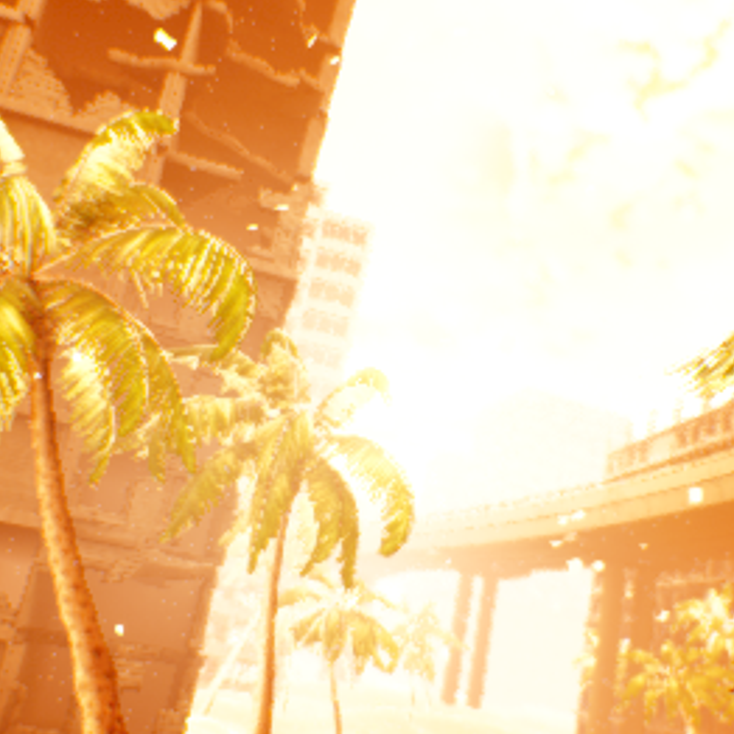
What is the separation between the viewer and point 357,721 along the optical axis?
64.3 metres

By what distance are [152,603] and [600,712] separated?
4105cm

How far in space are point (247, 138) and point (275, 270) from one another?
41.0ft

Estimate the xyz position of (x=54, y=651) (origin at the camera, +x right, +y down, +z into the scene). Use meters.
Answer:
(-11.54, 10.70, 34.03)

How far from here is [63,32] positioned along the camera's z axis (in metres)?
34.9

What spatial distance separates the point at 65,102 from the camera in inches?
1182

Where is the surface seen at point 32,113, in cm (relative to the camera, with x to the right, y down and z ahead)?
(-1037, -789, 2934)

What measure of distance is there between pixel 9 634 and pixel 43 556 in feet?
7.46

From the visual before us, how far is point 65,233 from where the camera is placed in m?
14.3

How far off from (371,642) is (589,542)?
3499 centimetres

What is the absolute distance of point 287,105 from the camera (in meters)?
36.8

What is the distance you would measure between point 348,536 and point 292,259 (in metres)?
11.8

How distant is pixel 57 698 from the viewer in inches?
1338

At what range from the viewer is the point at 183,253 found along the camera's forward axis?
1209 centimetres

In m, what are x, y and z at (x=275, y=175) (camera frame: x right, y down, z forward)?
(-3.45, -7.52, 36.13)

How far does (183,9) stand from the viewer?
3203 cm

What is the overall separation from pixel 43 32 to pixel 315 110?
33.4 ft

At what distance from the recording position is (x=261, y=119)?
1502 inches

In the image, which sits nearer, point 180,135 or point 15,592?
point 180,135
